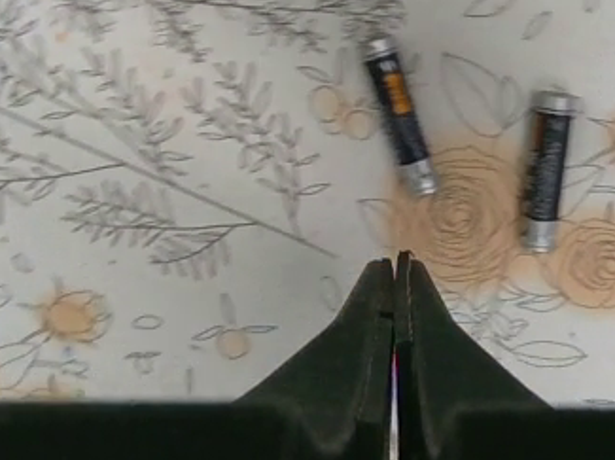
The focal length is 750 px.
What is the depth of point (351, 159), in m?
0.203
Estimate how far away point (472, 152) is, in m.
0.201
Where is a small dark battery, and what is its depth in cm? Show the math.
Position in the image: (385, 67)
Edge pixels: (375, 39), (424, 194)
Size in pixels = √((424 - 375)² + (194 - 39)²) = 163 px
Physical size ≈ 4.2 cm
Depth = focal length · physical size / size in pixels = 750 · 4.2 / 163 = 19.3 cm
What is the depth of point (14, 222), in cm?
21.0
